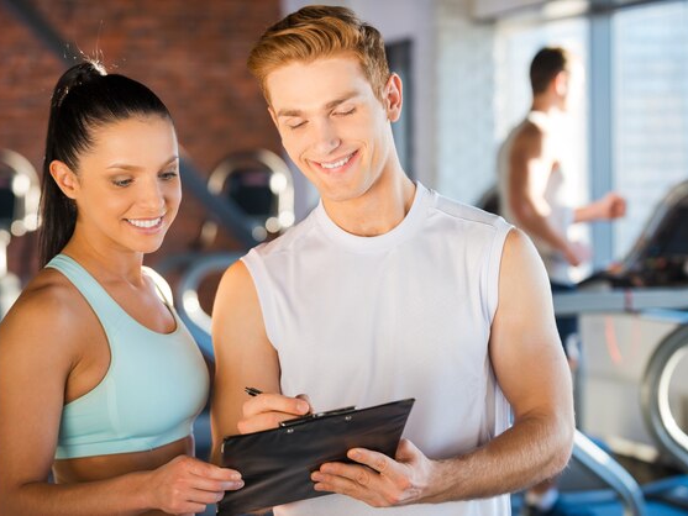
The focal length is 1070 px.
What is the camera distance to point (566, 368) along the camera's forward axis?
1.54 meters

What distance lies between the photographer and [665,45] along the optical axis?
18.8ft

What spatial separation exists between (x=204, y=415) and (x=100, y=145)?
12.1 ft

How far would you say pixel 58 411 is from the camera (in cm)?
145

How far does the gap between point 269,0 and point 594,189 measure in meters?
3.17

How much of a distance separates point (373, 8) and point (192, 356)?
6.22 meters

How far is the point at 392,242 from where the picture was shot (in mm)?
1587

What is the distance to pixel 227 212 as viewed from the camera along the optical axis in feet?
14.2

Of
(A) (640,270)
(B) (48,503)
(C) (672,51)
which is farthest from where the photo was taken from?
(C) (672,51)

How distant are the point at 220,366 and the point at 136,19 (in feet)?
21.6

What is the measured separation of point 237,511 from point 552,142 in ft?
8.68

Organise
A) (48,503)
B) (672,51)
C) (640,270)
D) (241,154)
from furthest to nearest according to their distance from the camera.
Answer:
(241,154) → (672,51) → (640,270) → (48,503)

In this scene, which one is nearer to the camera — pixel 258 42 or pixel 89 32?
pixel 258 42

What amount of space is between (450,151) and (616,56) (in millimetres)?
1209

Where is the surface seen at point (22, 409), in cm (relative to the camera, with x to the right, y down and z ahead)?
(-43, 20, 142)

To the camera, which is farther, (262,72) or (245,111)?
(245,111)

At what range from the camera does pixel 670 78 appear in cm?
572

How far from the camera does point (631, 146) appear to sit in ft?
19.9

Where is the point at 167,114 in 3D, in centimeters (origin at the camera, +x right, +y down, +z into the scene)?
(-27, -22, 165)

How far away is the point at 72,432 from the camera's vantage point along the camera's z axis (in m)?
1.51

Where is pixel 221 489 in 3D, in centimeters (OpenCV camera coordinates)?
(-16, 29, 136)

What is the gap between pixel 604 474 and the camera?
10.4ft

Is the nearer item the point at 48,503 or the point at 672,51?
the point at 48,503
